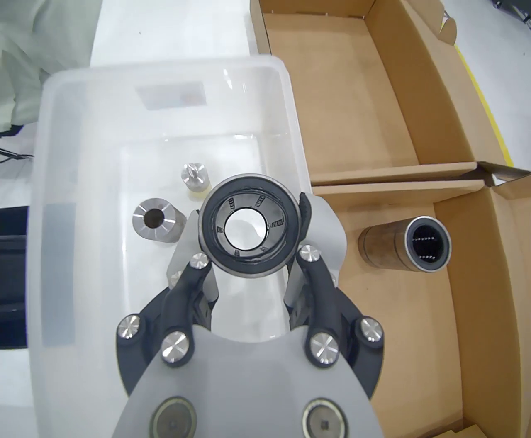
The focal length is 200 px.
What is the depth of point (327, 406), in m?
0.047
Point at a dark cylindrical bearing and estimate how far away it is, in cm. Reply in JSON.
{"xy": [249, 231], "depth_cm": 23.2}
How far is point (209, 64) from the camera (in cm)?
16.0
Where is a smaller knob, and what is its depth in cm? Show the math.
Location: (194, 175)
Edge pixels: (183, 181), (207, 173)
Span in pixels = √((207 − 183)² + (181 − 173)²) = 25 px
Actual span ≈ 2.4 cm
Depth = focal length × actual span / span in pixels = 200 × 2.4 / 25 = 19.2 cm
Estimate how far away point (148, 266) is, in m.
0.215
